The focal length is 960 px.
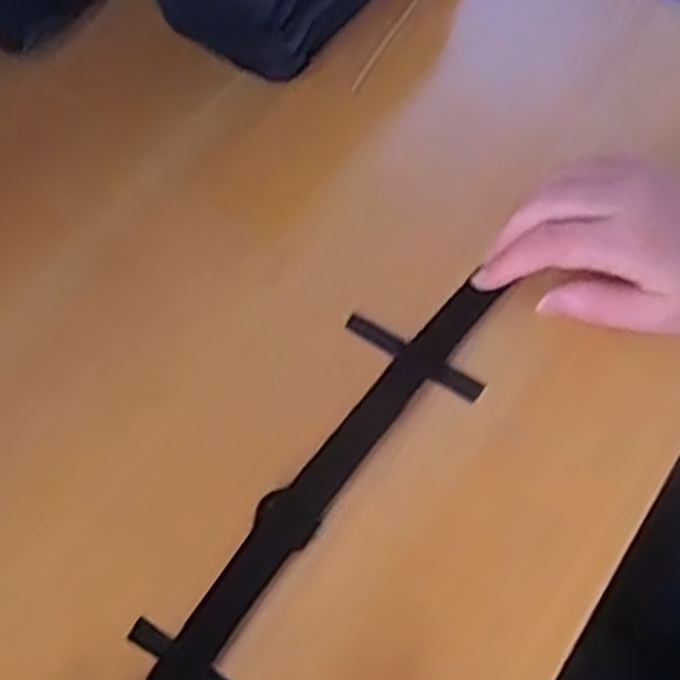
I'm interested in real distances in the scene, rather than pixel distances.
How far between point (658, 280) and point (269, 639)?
224 millimetres

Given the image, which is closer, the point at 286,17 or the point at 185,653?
the point at 185,653

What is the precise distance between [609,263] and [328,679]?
211mm

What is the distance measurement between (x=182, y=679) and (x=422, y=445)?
13.5cm

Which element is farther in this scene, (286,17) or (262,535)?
(286,17)

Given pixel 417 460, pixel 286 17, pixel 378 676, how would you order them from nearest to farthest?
pixel 378 676 < pixel 417 460 < pixel 286 17

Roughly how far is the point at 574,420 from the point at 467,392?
0.050m

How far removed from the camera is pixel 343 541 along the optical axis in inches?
15.48

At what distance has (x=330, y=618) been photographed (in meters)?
0.376

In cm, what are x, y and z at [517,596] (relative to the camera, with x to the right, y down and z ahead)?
(7.2, 10.4, 38.3)

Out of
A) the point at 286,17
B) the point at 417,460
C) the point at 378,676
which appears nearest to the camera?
the point at 378,676

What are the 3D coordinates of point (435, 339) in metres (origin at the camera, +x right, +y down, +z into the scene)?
(0.044, 0.000, 0.436)

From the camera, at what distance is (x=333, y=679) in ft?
1.196

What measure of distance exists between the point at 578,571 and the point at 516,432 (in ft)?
0.217

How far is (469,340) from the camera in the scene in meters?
0.435

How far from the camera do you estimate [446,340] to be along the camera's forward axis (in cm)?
43.5

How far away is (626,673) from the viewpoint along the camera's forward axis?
422 millimetres

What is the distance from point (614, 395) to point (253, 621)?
0.609ft

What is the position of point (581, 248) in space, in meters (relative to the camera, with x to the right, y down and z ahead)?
(0.107, -0.041, 0.418)

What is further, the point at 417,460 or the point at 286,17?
the point at 286,17

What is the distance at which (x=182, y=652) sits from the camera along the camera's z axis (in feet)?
1.242

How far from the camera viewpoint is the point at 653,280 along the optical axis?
41.4 cm

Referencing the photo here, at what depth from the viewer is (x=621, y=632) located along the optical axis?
0.428 m
